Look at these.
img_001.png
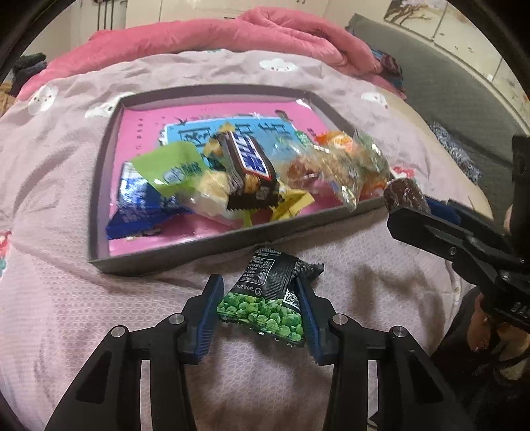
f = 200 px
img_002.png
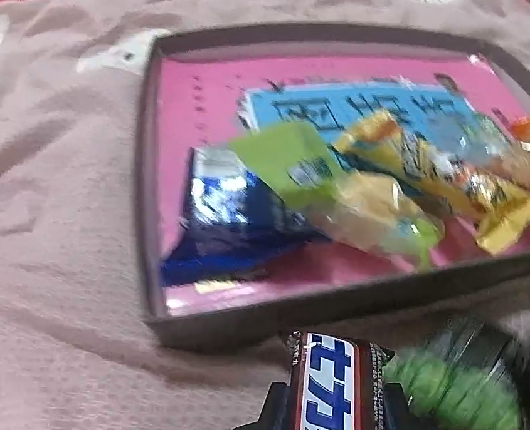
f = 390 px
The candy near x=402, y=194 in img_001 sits 9.4 centimeters from the camera.
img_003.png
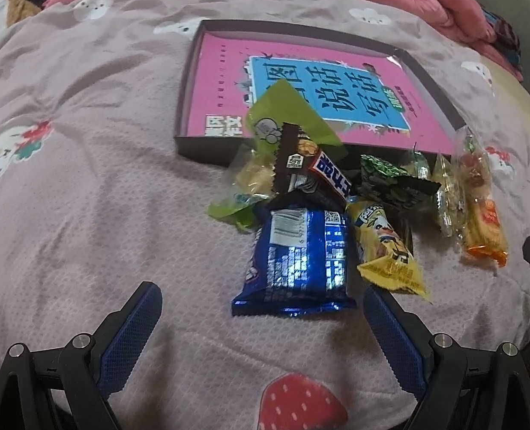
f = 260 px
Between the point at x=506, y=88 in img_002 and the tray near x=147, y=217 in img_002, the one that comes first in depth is the tray near x=147, y=217 in img_002.
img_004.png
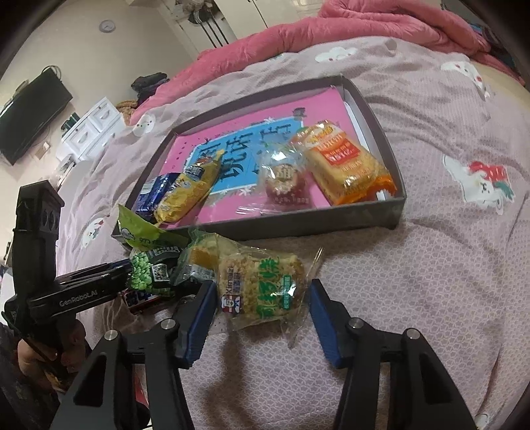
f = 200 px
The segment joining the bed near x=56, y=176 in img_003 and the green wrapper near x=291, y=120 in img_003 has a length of 17.9 centimeters.
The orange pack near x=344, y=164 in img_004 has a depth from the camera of 12.4 centimeters.
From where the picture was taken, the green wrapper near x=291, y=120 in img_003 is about 14.9 centimeters away.
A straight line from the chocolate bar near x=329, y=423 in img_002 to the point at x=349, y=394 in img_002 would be 1.1 centimeters long.
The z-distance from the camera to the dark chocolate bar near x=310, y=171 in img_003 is 14.1 centimeters.
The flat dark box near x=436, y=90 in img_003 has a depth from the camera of 26.5 centimeters.
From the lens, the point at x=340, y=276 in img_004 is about 11.9 centimeters away.
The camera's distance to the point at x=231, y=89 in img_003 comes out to 23.3 centimeters.
